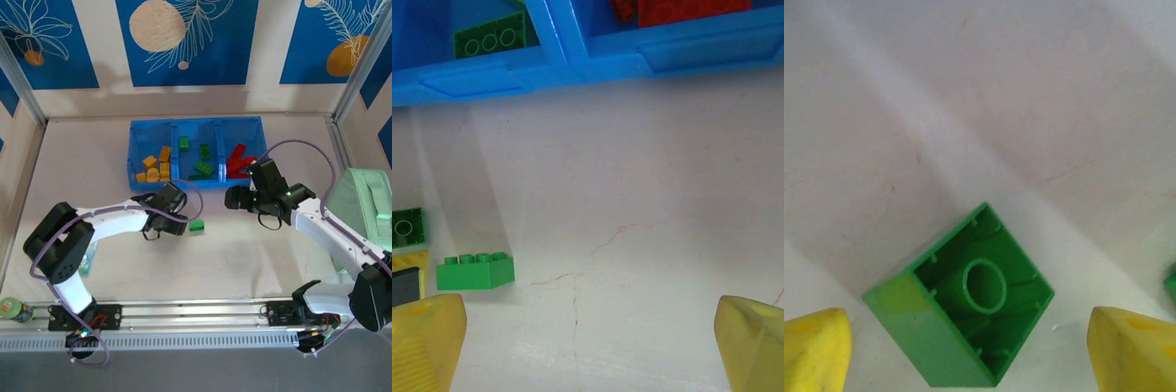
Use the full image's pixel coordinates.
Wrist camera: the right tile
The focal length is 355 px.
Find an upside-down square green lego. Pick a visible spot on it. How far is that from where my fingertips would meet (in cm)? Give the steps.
Where the fingertips would meet: pixel (969, 326), depth ≈ 9.4 cm
Upside-down square green lego: pixel (963, 294), depth ≈ 8.1 cm
Ahead = object depth − fingertip depth = 8.1 − 9.4 = -1.3 cm
Right of the fingertips ≈ -0.2 cm
Down from the fingertips ≈ -1.2 cm
Total distance = √(ahead² + right² + down²) = √((-1.3)² + (-0.2)² + (-1.2)²) = 1.8 cm
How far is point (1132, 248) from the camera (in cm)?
10.4
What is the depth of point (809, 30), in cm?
10.3
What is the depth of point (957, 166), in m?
0.104
